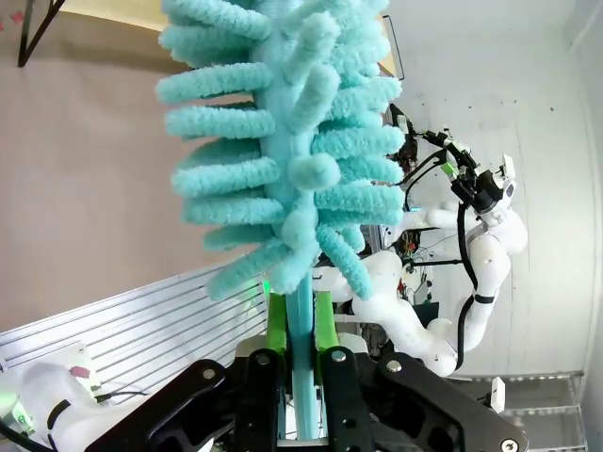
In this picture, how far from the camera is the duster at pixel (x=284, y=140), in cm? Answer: 9.5
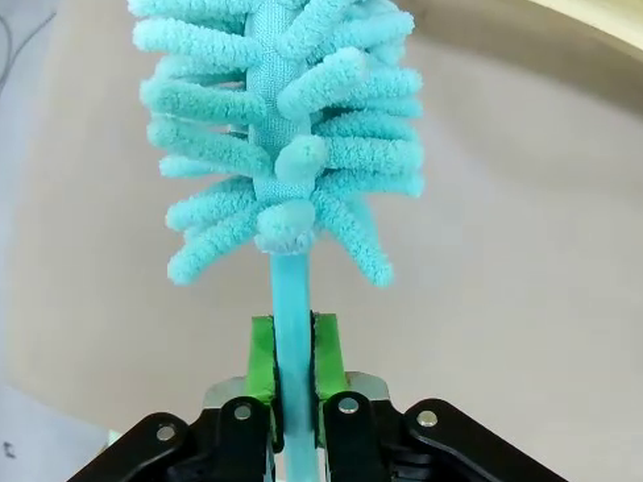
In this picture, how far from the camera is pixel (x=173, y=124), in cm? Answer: 9.5
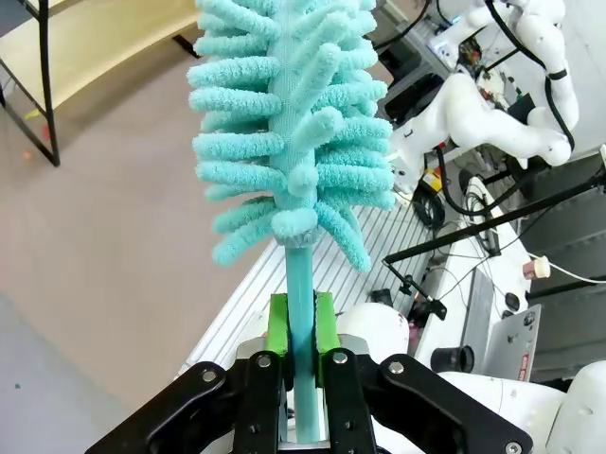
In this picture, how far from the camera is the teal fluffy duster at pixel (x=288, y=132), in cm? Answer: 9.4
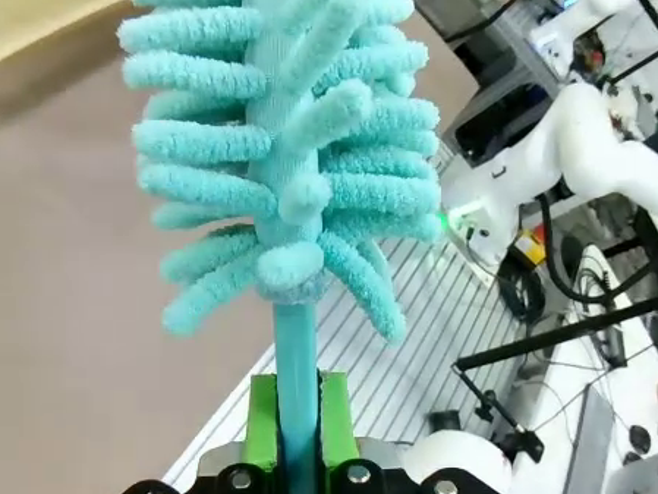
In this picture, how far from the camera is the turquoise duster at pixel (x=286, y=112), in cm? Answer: 9.5
